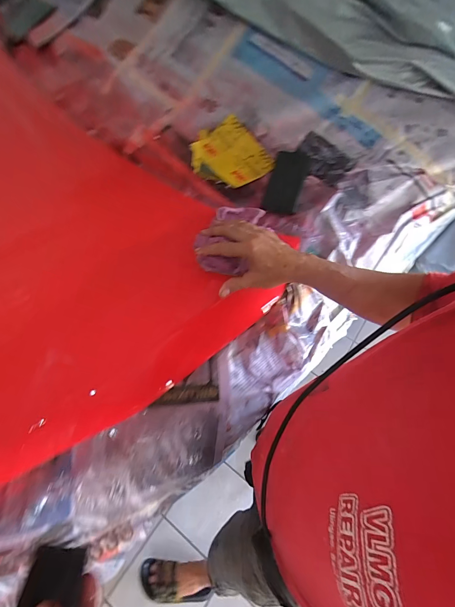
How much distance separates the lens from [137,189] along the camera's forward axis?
0.558 meters

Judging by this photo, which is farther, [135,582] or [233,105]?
[135,582]

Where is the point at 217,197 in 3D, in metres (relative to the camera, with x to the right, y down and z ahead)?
(-0.019, -0.211, 0.564)

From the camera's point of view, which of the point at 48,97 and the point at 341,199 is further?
the point at 48,97

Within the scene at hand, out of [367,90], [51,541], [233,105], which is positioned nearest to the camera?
[51,541]

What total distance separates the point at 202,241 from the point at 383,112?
1.397 feet

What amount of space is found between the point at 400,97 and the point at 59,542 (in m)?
0.942

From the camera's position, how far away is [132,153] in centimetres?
58.9

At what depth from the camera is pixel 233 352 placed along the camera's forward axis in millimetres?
494

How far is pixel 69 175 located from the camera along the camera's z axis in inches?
21.60

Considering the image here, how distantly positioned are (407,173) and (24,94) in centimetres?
86.2

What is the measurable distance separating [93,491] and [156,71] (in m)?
0.816

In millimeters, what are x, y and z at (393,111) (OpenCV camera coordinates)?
(312, -360, 530)

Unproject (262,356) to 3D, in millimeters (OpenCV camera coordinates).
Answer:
(64, 98, 521)

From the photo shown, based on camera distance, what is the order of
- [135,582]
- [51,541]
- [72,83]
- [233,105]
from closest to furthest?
[51,541]
[233,105]
[72,83]
[135,582]

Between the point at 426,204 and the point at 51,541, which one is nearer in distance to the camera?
the point at 51,541

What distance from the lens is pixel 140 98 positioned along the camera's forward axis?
24.22 inches

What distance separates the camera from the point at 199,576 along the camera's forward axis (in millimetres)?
940

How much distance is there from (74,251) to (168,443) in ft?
1.299

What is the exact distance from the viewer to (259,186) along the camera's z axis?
1.836 feet

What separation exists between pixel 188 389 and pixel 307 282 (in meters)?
0.256

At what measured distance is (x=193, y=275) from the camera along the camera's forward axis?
0.598 meters

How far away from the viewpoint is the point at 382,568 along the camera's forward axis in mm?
172
